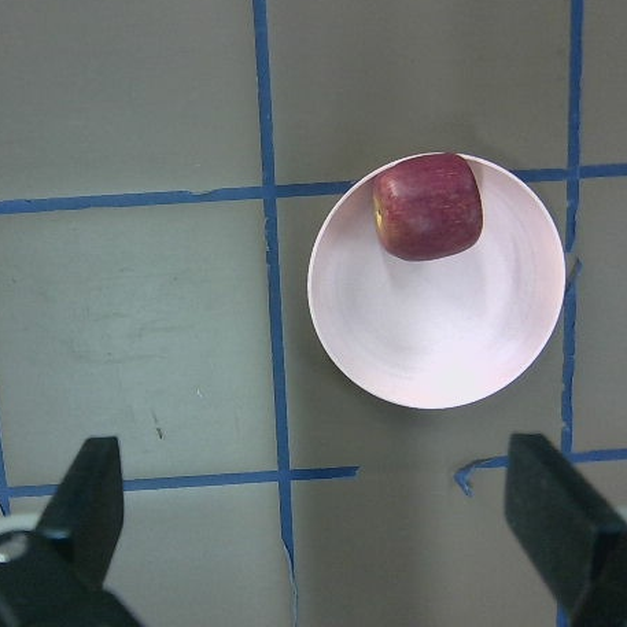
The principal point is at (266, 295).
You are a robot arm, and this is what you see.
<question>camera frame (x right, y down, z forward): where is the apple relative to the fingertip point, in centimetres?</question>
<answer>(9.6, -10.6, 27.2)</answer>
